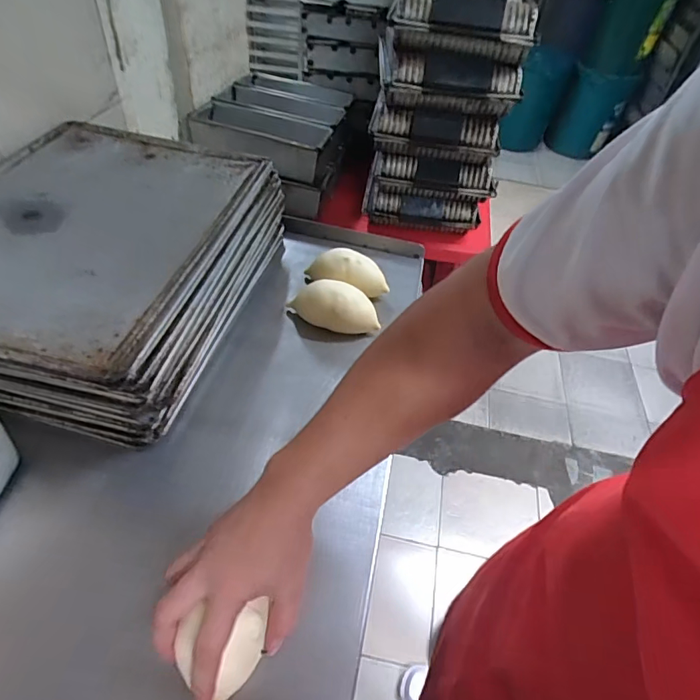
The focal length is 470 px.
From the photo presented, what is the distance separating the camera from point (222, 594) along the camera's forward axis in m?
0.363

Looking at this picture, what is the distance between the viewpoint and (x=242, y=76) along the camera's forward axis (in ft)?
4.486

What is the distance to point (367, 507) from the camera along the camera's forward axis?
0.513 metres

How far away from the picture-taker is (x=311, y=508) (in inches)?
15.01

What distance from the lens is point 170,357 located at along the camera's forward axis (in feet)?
1.668

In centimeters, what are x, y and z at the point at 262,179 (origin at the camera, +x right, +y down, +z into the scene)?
(-13.4, -26.2, 71.4)

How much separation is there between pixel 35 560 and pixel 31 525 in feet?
0.120

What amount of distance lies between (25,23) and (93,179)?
0.875ft

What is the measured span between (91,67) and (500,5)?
74.3 centimetres

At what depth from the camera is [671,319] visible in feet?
0.737

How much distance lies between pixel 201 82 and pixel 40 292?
0.910m

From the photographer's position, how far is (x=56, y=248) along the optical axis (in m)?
0.552

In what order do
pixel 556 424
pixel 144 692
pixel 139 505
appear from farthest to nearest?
pixel 556 424, pixel 139 505, pixel 144 692

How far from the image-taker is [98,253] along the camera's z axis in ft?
1.806

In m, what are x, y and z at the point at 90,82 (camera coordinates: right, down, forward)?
(-0.461, -0.476, 0.830)

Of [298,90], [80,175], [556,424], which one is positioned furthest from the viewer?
[556,424]

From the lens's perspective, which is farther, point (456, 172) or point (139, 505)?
point (456, 172)

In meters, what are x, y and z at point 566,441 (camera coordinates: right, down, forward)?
(0.786, 0.332, 1.693)

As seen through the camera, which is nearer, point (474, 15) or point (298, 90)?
point (474, 15)

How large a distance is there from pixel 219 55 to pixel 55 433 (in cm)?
113.7

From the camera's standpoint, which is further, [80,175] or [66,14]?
[66,14]

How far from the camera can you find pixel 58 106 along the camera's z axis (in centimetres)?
77.8

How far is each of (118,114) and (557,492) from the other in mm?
1586
